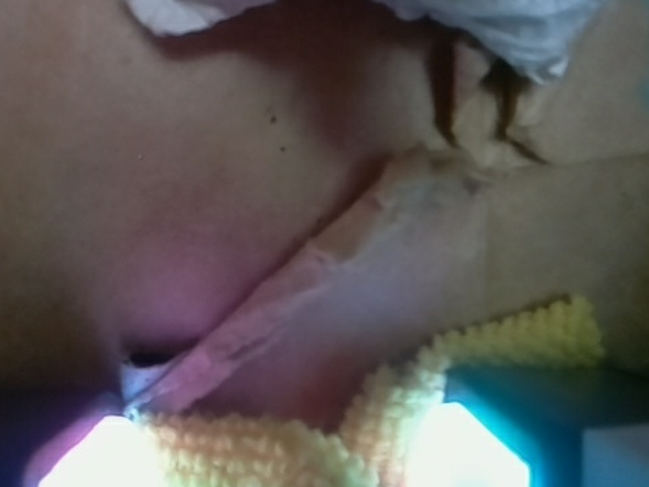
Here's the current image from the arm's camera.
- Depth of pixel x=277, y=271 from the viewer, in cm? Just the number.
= 6.2
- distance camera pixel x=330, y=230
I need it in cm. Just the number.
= 6.1
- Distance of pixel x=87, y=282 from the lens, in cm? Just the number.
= 5.7
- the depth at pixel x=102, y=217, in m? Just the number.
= 0.056
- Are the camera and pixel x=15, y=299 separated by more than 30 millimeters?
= Yes.
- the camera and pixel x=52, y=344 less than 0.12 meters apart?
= Yes.
